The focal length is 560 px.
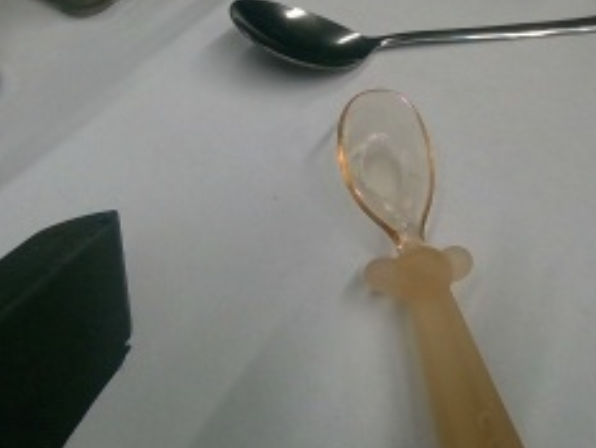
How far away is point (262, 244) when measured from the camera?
15.2 centimetres

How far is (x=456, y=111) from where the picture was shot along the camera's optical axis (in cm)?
18.4

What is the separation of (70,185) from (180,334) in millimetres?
57

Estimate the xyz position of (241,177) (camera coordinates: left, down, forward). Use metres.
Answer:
(0.016, -0.014, 0.165)

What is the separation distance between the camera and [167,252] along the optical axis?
0.150 meters

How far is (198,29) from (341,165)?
0.266 ft

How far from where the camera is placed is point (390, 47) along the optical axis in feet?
0.660

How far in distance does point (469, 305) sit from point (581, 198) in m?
0.056

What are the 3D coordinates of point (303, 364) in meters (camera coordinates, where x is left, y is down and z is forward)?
(-0.001, 0.033, 0.134)

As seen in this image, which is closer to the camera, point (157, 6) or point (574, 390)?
point (574, 390)

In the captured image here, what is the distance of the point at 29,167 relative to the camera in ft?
0.540

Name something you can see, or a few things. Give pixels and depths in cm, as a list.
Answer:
- translucent amber plastic spoon (436, 321): 13.0 cm
- metal spoon (308, 32): 18.7 cm

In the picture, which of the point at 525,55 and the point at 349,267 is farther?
the point at 525,55

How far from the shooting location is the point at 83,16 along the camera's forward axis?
0.203 metres

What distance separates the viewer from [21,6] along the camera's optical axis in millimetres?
205

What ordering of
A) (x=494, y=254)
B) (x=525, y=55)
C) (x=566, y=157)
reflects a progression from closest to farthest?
1. (x=494, y=254)
2. (x=566, y=157)
3. (x=525, y=55)

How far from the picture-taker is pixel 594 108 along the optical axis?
0.615 ft

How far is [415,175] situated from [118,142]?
3.57 inches
